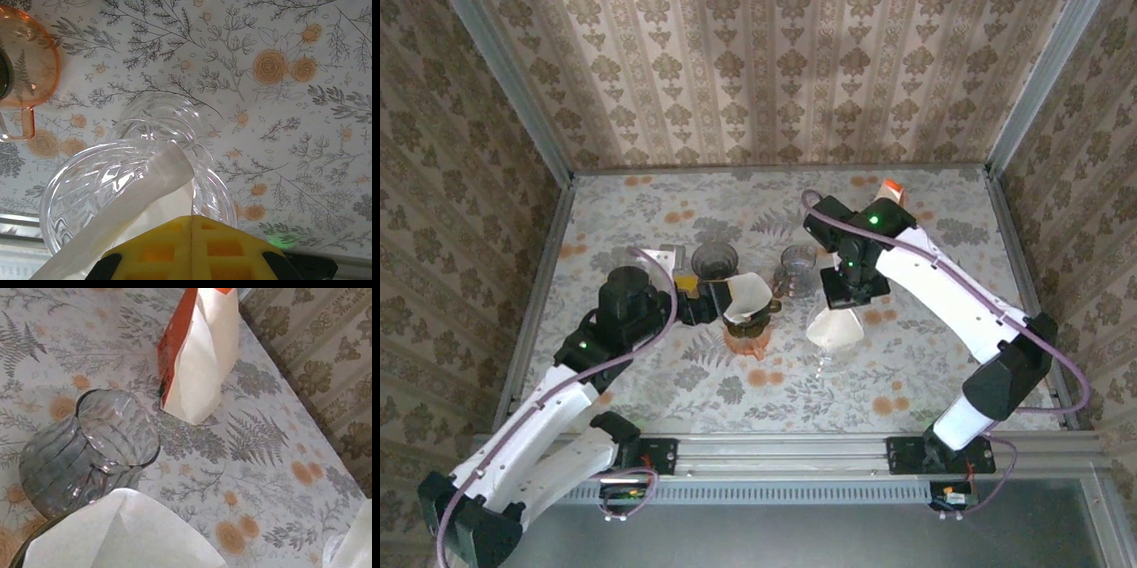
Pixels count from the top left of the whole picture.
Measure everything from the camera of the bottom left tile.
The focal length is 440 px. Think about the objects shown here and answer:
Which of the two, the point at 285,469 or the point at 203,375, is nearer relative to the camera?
the point at 203,375

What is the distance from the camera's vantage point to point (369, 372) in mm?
786

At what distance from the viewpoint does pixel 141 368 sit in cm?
57.4

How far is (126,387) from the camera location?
53.0cm

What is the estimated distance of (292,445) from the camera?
689mm

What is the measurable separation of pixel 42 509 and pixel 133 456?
0.284 feet

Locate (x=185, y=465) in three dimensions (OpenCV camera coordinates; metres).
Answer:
(-0.001, 0.044, 0.509)

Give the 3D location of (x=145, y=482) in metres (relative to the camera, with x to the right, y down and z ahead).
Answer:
(-0.043, 0.058, 0.456)

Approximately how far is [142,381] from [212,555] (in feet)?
1.248

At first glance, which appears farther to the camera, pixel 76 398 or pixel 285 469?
pixel 285 469

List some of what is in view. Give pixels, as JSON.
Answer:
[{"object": "ribbed glass carafe", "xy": [88, 454]}]

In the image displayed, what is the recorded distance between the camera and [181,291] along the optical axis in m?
0.782

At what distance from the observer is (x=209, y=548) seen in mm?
203

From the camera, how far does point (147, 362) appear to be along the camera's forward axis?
1.936 feet

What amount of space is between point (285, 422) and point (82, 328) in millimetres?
356

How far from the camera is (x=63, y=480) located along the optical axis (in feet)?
1.071

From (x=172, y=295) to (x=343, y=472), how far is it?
0.407 m

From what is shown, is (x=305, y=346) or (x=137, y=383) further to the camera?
(x=305, y=346)
